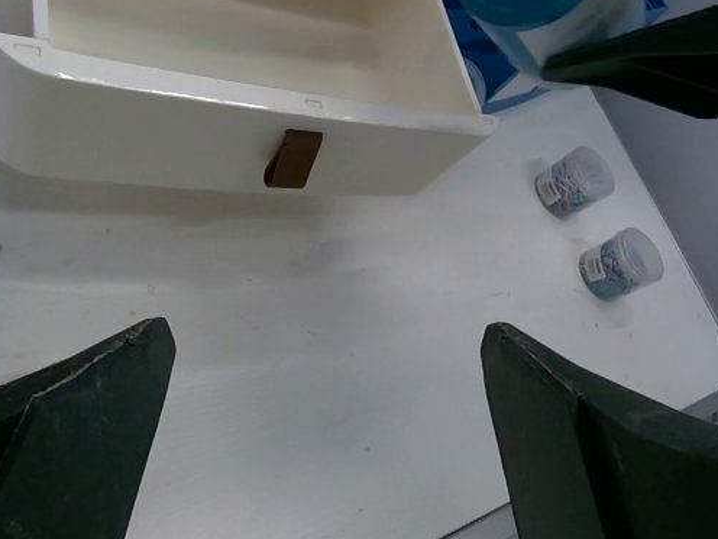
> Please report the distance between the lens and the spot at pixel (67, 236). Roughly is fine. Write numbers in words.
Thirty-four centimetres.
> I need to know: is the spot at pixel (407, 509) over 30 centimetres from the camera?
Yes.
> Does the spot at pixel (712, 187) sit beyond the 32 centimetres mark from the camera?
Yes.
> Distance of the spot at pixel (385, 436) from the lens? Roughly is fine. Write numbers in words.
Thirty-nine centimetres.
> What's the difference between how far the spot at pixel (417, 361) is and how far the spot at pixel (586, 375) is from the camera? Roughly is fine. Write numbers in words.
Thirty-three centimetres.
